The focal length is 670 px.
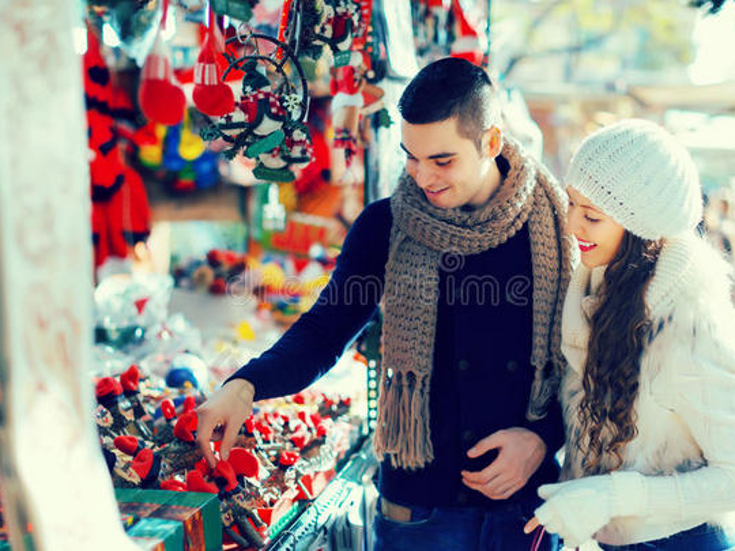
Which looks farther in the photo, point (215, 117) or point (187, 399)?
point (187, 399)

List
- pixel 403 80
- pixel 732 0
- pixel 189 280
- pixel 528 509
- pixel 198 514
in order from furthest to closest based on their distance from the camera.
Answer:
pixel 189 280 → pixel 403 80 → pixel 732 0 → pixel 528 509 → pixel 198 514

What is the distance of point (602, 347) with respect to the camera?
53.9 inches

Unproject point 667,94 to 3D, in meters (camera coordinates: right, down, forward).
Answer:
(3.58, -2.16, 7.93)

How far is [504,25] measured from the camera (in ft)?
34.6

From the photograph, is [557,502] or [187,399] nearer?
[557,502]

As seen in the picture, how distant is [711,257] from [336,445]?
1.46 m

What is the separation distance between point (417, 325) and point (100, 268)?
2704 mm

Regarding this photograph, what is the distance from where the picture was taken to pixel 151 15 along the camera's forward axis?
2.29m

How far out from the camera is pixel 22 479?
693 mm

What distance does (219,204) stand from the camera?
5.57m

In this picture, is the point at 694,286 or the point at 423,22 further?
the point at 423,22

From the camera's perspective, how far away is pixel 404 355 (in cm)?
155

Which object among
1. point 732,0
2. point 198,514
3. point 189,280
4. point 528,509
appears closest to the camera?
point 198,514

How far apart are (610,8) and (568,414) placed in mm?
11445

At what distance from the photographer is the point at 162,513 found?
119cm

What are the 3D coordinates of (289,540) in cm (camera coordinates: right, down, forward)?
(-20, 69, 175)

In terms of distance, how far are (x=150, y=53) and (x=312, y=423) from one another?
1.35 m

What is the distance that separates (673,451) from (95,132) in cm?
285

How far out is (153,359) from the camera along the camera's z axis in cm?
306

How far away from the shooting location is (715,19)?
83.7 inches

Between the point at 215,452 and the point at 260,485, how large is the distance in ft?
0.51

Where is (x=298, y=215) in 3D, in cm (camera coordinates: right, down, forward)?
(-57, -50, 558)
